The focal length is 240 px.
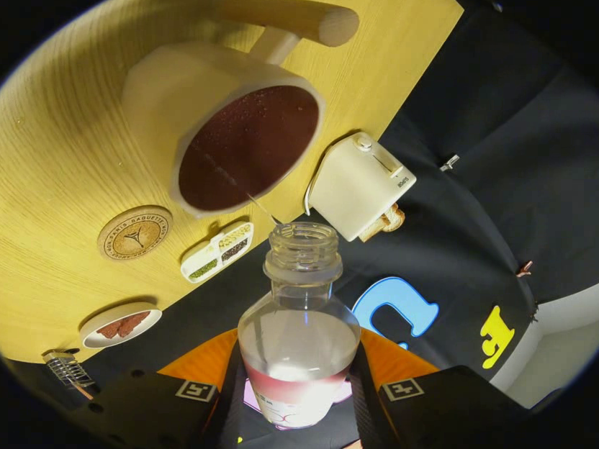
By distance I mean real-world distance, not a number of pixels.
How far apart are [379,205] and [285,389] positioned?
0.358 metres

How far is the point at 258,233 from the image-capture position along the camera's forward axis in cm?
52.0

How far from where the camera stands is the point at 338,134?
15.47 inches

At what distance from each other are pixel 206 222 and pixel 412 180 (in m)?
0.364

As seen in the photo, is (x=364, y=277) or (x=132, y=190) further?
(x=364, y=277)

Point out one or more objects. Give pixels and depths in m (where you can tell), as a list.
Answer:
- little red juice (296, 392): 0.090 m
- black cloth wall (505, 154)
- wooden handle (296, 21)

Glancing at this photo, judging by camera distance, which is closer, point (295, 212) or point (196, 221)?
point (196, 221)

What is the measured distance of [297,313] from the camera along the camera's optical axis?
0.098 m

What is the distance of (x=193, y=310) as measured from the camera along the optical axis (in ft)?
1.847

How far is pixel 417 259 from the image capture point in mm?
764

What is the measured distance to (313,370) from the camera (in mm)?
86

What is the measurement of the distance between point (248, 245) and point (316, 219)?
32.3 centimetres

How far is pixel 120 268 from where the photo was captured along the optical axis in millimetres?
218

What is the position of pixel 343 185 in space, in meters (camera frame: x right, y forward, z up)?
(0.079, 0.421, 0.082)

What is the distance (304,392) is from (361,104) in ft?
1.438

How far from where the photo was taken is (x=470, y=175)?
0.911 m

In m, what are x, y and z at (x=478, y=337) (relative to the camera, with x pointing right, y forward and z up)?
(0.785, 0.690, -0.562)

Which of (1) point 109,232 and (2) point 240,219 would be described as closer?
(1) point 109,232
